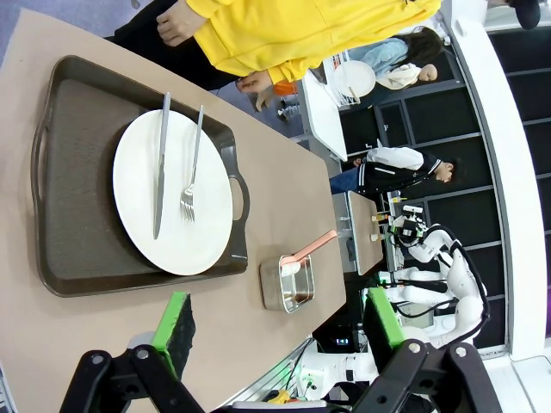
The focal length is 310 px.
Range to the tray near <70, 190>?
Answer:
31.2 cm
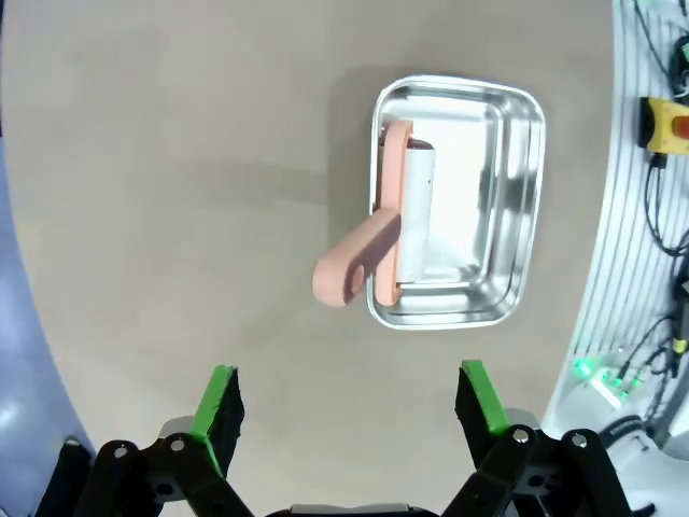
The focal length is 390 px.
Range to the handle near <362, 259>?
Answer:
18.2 cm
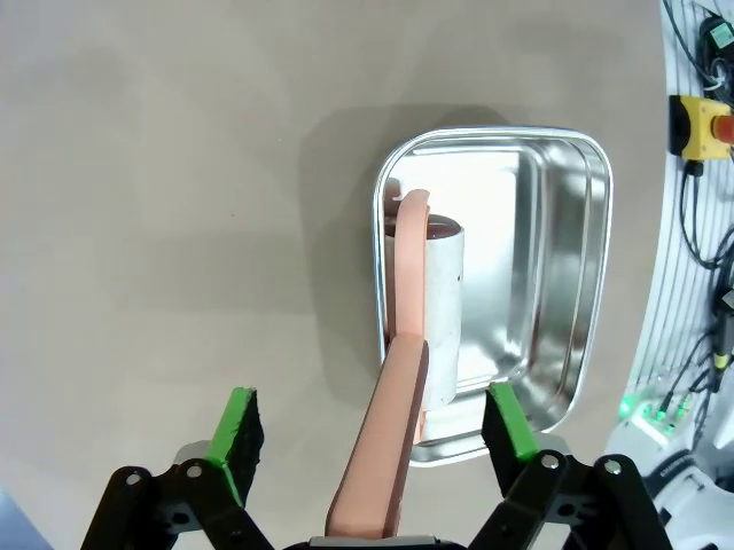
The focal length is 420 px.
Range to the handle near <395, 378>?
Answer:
15.3 cm
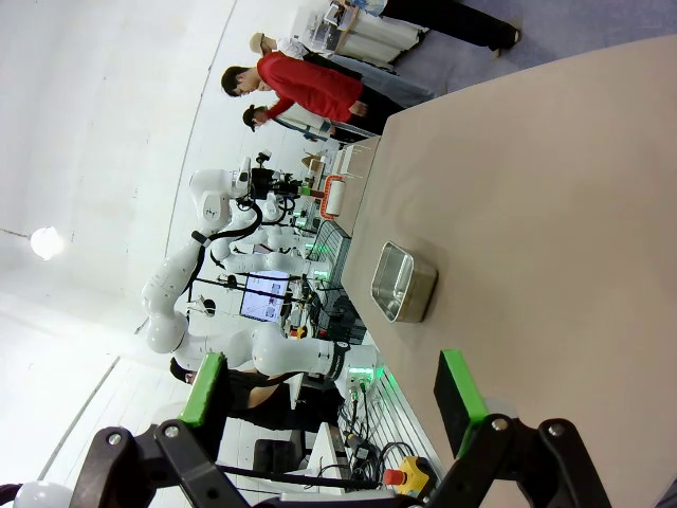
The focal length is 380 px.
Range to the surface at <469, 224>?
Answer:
60.1 cm
